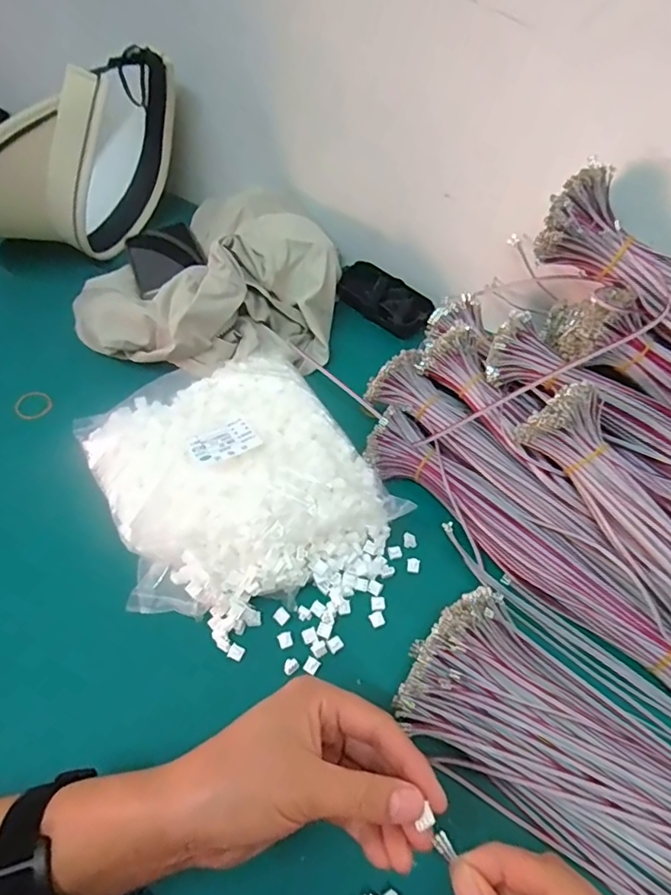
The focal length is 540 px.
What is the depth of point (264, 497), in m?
0.396
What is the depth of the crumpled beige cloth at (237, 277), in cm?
53.2
